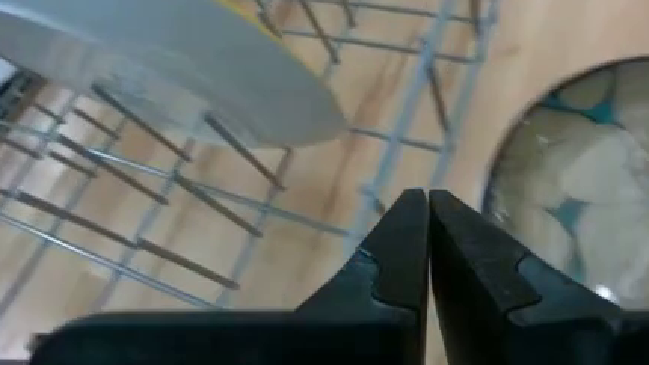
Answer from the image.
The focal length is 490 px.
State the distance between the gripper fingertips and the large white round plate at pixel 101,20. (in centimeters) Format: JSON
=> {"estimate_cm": 11.5}
